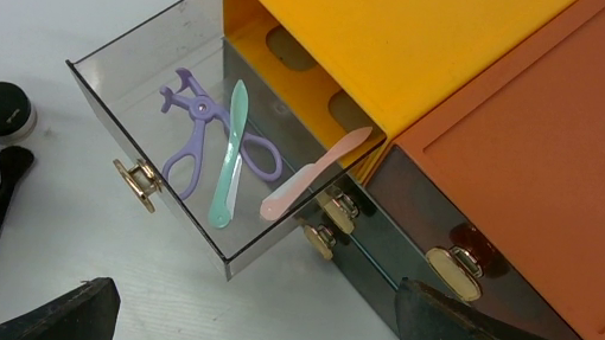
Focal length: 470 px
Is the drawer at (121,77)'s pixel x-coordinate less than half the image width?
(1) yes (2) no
1
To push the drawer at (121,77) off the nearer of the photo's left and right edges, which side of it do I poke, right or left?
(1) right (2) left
1
